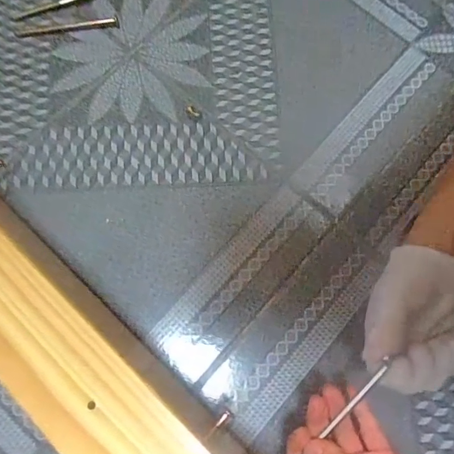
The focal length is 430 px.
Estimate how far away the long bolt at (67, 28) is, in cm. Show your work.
Endpoints: (15, 33), (118, 22)
Real size ~ 12.1 cm
Size in pixels = sqrt((118 - 15)**2 + (33 - 22)**2) = 104 px
Depth = focal length * real size / size in pixels = 430 * 12.1 / 104 = 50.0 cm
